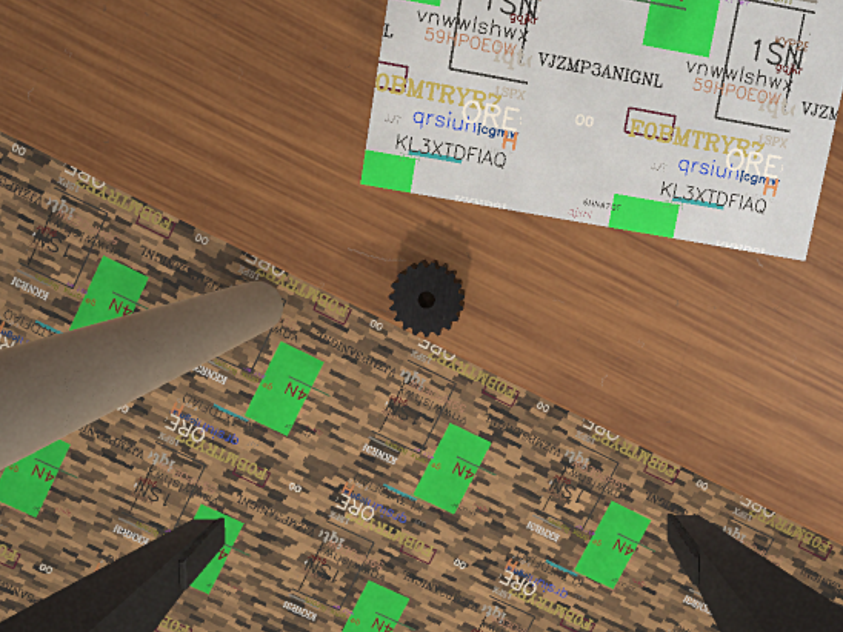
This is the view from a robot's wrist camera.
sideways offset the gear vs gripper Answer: left by 21 millimeters
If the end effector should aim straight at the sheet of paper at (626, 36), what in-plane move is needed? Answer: right by 71 millimeters, then up by 154 millimeters
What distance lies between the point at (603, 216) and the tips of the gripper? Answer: around 164 millimeters
